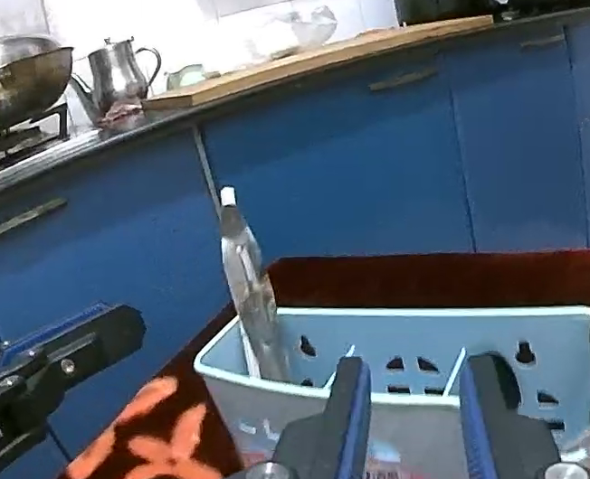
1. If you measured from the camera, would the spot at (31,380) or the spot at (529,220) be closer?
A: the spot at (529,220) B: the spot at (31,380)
B
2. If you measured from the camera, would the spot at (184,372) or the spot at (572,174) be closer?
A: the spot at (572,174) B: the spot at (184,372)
B
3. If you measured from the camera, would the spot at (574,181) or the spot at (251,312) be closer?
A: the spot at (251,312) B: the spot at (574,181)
A
